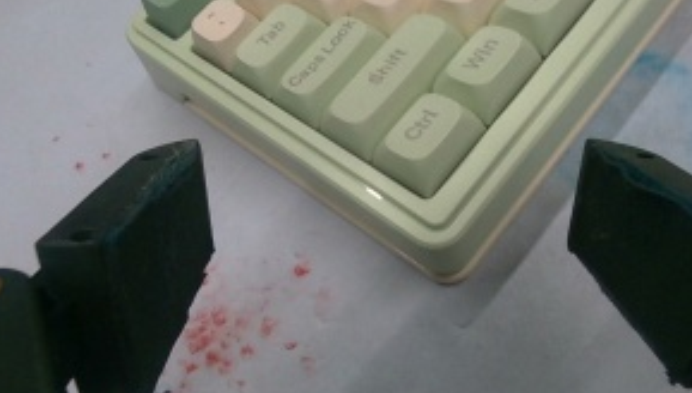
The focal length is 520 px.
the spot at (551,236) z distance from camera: 0.127 m
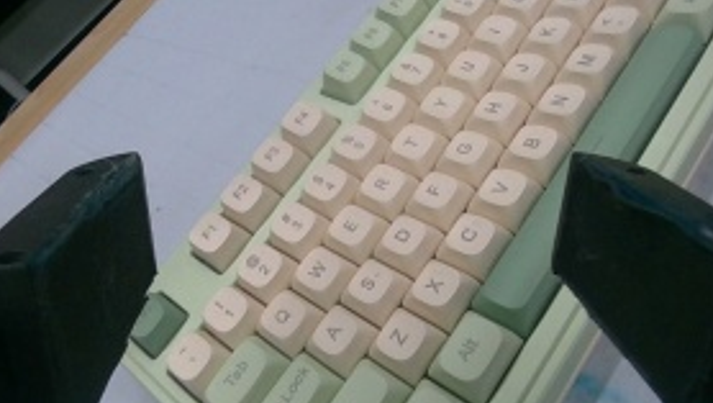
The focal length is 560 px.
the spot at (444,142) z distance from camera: 0.200 m
